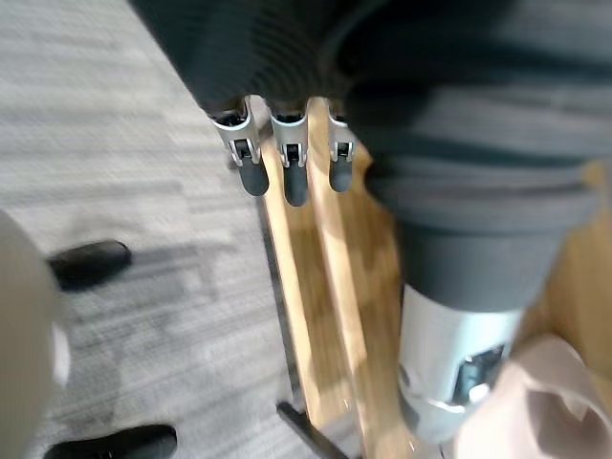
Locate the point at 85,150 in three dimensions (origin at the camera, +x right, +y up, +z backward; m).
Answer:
(-0.382, 0.143, -0.477)

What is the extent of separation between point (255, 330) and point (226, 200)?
275mm

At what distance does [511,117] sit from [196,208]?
571mm

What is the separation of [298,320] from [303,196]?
0.406m

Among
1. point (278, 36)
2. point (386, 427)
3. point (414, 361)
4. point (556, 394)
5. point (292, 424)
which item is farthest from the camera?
point (292, 424)

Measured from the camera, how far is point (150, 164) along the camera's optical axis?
0.523 m

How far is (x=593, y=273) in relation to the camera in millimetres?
309

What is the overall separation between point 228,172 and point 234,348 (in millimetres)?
356

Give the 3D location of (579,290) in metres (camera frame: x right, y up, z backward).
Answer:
(0.297, -0.061, -0.320)

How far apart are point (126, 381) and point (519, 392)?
55.3cm

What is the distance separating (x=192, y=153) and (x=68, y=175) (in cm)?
19.8

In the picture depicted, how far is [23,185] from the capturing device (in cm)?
43.2

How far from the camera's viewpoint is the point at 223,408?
55.0cm

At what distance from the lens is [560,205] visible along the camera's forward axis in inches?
2.03

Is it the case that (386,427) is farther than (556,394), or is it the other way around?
(386,427)

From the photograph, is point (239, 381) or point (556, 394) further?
point (239, 381)

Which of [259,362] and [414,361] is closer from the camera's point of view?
[414,361]

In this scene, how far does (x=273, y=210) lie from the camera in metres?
0.527

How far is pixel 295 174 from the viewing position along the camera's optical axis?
153 mm

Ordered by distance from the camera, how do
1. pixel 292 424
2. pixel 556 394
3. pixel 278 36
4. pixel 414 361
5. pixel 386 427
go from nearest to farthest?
pixel 278 36, pixel 414 361, pixel 556 394, pixel 386 427, pixel 292 424

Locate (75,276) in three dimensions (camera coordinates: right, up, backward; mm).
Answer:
(-372, -63, -443)

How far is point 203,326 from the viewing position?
0.543 meters

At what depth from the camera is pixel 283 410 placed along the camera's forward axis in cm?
56.4
